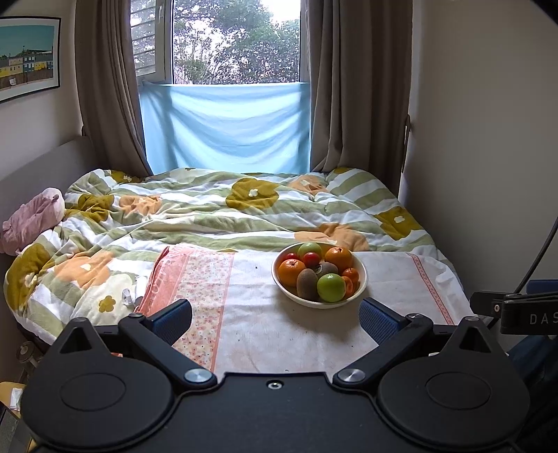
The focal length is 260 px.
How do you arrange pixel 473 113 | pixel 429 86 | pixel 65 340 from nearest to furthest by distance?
pixel 65 340 → pixel 473 113 → pixel 429 86

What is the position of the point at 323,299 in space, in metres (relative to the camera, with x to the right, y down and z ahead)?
(0.088, 0.104, 0.459)

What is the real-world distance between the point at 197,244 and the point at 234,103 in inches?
42.32

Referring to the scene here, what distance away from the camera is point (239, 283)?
548 millimetres

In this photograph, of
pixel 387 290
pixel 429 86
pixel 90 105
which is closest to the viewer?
pixel 387 290

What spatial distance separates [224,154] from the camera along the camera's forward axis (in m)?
1.710

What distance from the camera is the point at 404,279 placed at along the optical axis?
552 mm

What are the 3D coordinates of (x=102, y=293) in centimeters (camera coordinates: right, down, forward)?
(-58.4, 17.5, 73.1)

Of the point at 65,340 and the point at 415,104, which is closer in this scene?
the point at 65,340

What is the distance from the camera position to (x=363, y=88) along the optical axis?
1.229 metres

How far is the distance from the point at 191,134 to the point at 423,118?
1506 millimetres

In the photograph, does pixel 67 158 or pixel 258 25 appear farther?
pixel 258 25

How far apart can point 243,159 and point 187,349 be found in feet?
5.017

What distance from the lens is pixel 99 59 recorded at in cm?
106.6

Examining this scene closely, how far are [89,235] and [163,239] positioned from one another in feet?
1.207

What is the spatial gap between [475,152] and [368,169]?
2.449 feet

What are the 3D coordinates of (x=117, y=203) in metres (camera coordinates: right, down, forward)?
(-0.792, -0.195, 1.132)

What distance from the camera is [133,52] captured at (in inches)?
45.45

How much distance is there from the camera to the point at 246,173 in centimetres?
175.5

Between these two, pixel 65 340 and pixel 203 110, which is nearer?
pixel 65 340

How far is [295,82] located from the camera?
1.457 metres

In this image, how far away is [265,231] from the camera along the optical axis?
103.9cm

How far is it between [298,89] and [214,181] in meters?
0.824
